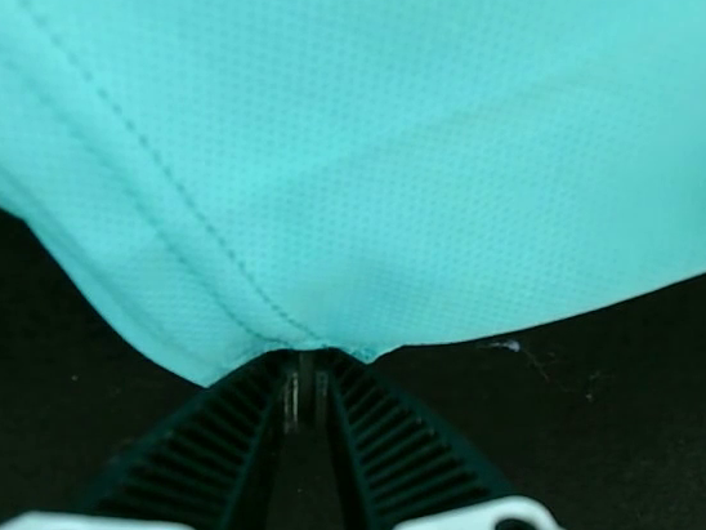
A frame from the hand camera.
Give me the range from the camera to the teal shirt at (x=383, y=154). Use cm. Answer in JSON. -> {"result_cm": 10.7}
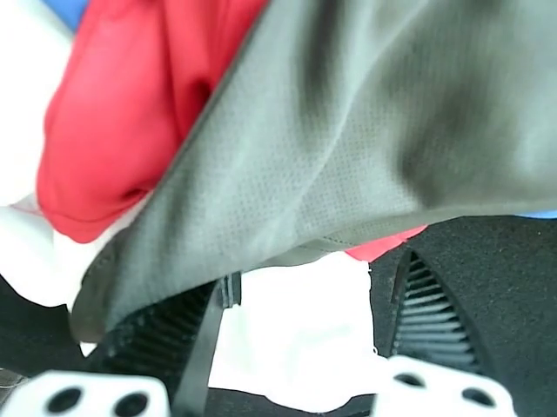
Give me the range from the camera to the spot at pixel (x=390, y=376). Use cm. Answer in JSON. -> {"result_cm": 7.7}
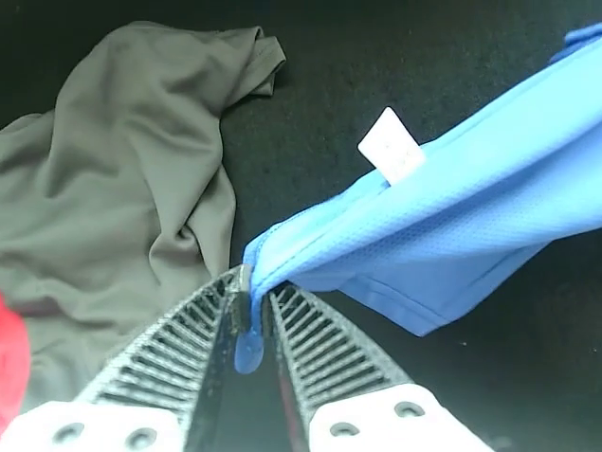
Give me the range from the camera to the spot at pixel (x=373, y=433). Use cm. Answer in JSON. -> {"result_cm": 7.5}
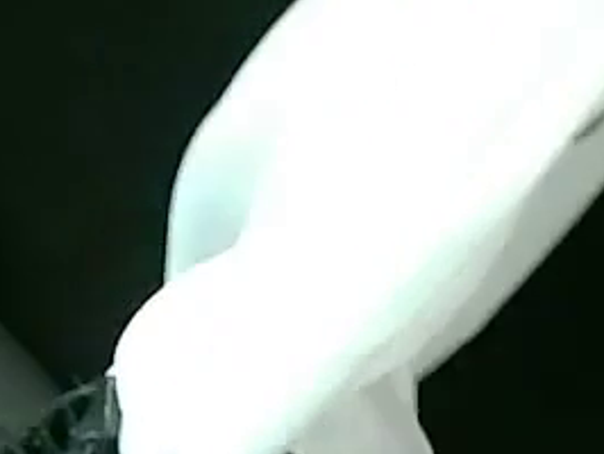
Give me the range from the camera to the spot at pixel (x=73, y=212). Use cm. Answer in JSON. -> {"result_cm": 35.4}
